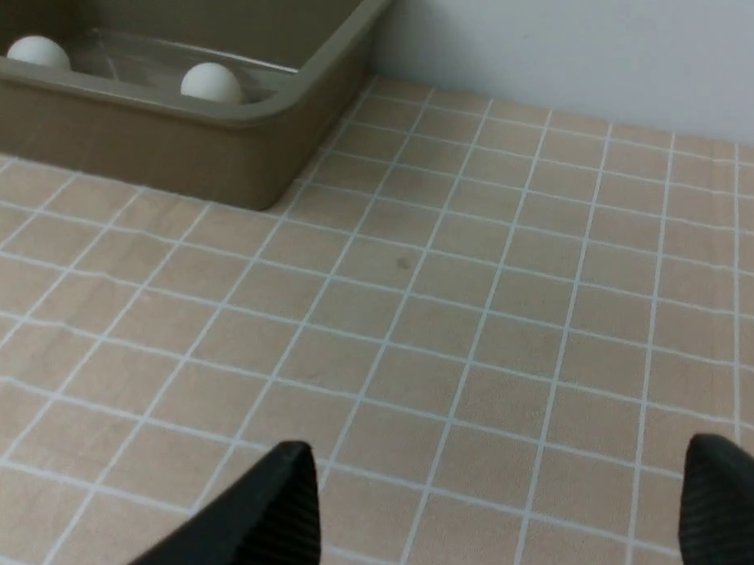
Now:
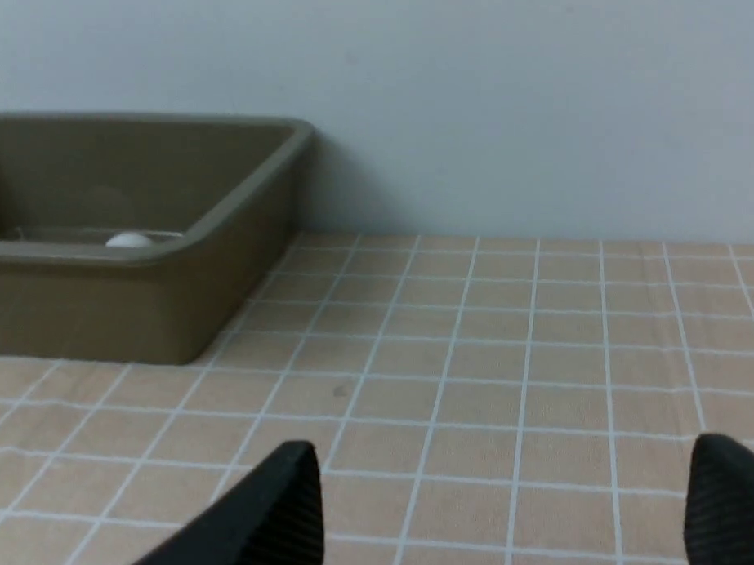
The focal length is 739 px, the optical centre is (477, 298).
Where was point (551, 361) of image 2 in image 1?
[604, 262]
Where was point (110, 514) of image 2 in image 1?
[193, 354]
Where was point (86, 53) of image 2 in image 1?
out of view
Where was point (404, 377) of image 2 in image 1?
[464, 258]
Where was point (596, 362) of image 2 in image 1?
[647, 270]
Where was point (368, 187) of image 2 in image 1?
[447, 40]
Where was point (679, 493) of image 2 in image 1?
[701, 415]
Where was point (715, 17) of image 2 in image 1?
out of view
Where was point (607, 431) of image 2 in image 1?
[646, 344]
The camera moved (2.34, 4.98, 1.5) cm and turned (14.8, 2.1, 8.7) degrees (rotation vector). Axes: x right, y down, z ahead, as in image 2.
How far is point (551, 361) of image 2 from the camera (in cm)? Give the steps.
In image 1: (604, 262)
Lens distortion: small
Without the rotation = (604, 262) rotated by (-14.8, -2.1, -8.7) degrees = (586, 437)
Disparity in y = 437 - 361 = 76 px
Pixels from centre = 437 - 298 = 139 px
Depth = (focal length * move down - pixels from centre * move ahead) / disparity = (739 * 4.98 - 139 * 1.5) / 76 = (3680.22 - 208.5) / 76 = 3471.72 / 76 = 45.7 cm
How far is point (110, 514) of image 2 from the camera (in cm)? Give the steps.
In image 1: (193, 354)
Lens distortion: small
Without the rotation = (193, 354) rotated by (-14.8, -2.1, -8.7) degrees = (170, 606)
Disparity in y = 606 - 514 = 92 px
Pixels from centre = 606 - 298 = 308 px
Depth = (focal length * move down - pixels from centre * move ahead) / disparity = (739 * 4.98 - 308 * 1.5) / 92 = (3680.22 - 462) / 92 = 3218.22 / 92 = 35.0 cm
